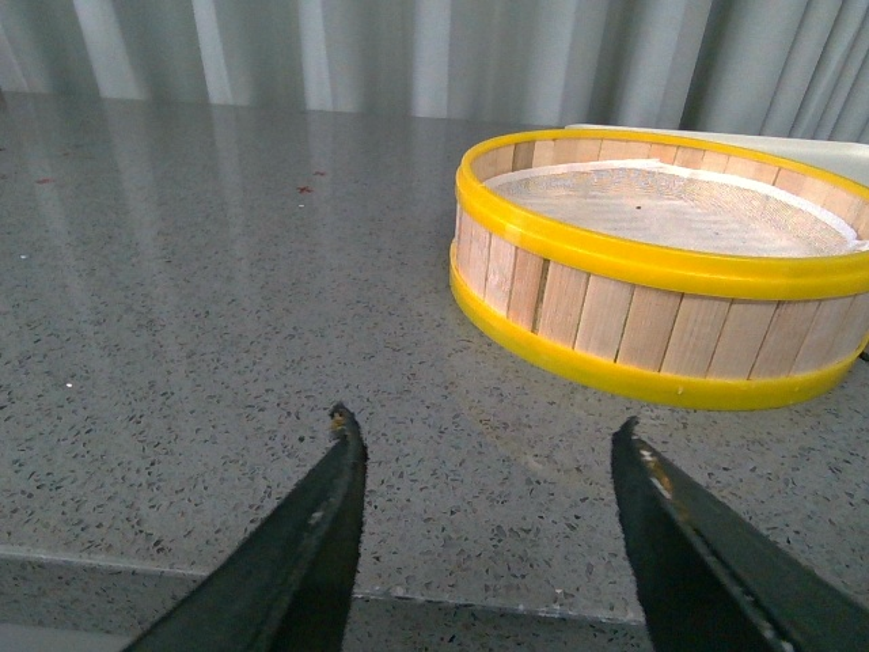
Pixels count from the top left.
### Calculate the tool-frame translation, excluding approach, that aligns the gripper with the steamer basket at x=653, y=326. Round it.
Right 0.08 m / down 0.03 m

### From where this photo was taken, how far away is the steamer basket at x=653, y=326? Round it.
0.21 m

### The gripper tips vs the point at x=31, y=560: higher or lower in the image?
Higher

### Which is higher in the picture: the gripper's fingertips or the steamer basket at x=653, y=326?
The steamer basket at x=653, y=326

